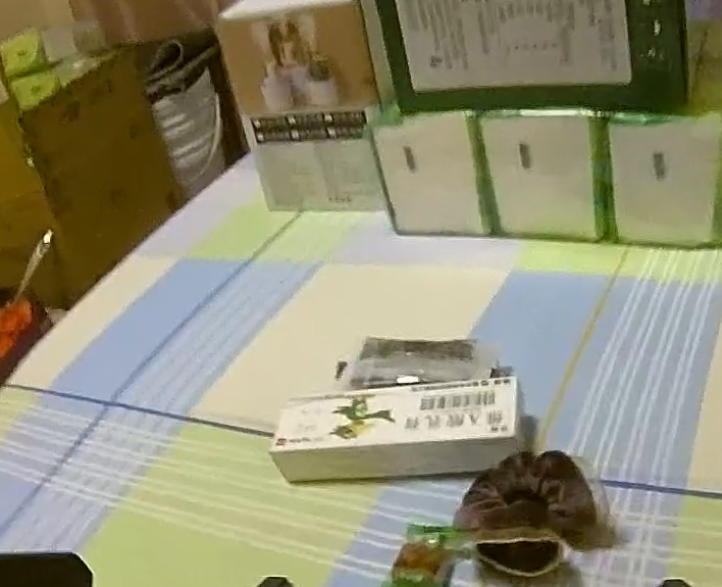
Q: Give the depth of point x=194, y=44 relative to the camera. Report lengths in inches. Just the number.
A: 64.7
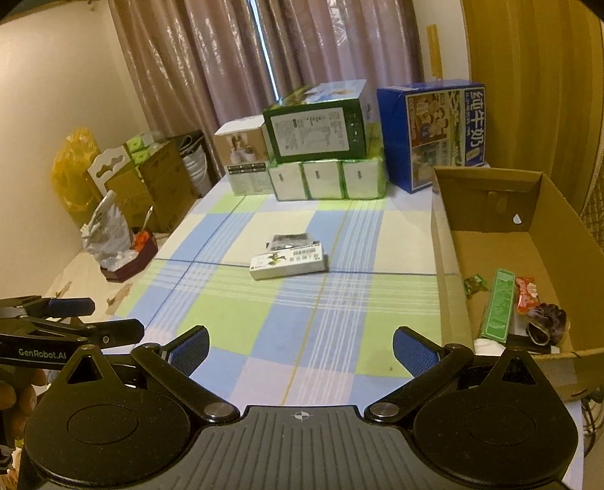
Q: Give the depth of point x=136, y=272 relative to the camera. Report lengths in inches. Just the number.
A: 42.4
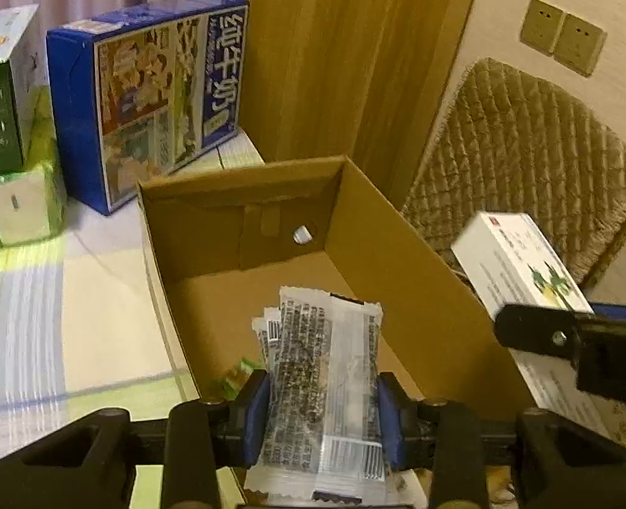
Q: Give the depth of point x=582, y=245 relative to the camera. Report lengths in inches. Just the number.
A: 25.0
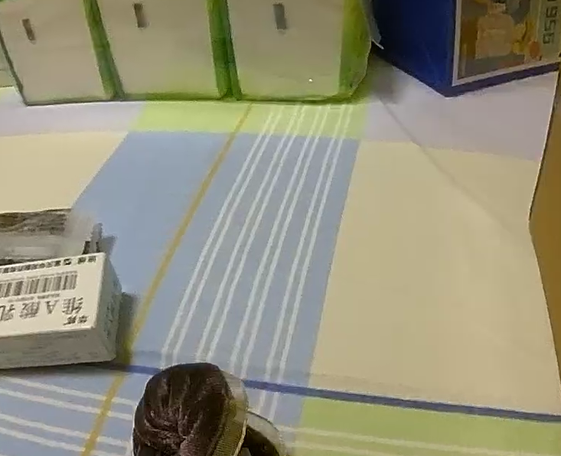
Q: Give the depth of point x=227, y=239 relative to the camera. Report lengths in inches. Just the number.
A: 11.0
